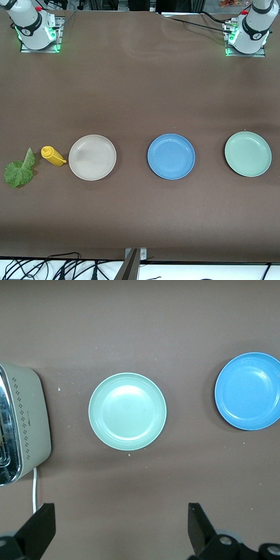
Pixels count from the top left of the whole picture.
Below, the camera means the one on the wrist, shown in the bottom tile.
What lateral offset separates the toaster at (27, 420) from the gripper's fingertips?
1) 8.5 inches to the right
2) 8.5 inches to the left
2

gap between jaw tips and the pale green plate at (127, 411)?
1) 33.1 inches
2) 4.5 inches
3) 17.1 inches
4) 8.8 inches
3

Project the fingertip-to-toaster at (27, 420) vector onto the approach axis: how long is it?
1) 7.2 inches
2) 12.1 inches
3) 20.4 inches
2

